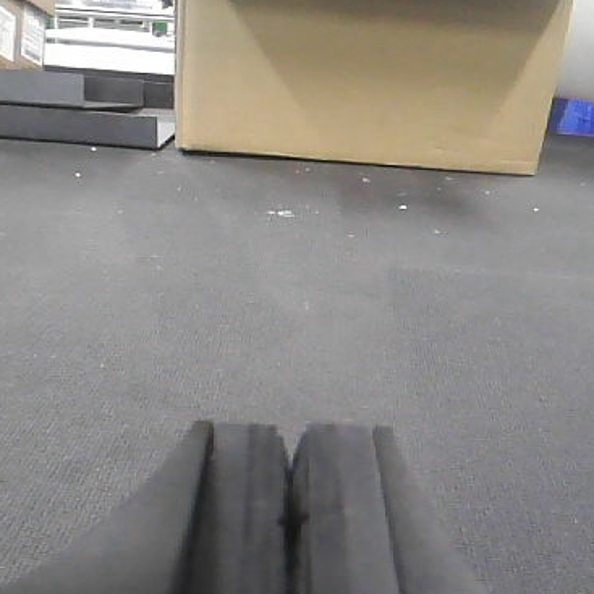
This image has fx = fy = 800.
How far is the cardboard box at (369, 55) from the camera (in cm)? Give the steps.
Real size ≈ 43.9 cm
Opposite edges: (179, 42), (556, 68)
Size in the image = √((556 − 179)² + (68 − 42)²) = 378 px
Distance from the camera = focal length × real size ÷ size in the image = 800 × 43.9 ÷ 378 = 92.9 cm
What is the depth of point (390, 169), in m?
0.95
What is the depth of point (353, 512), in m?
0.09
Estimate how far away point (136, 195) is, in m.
0.78
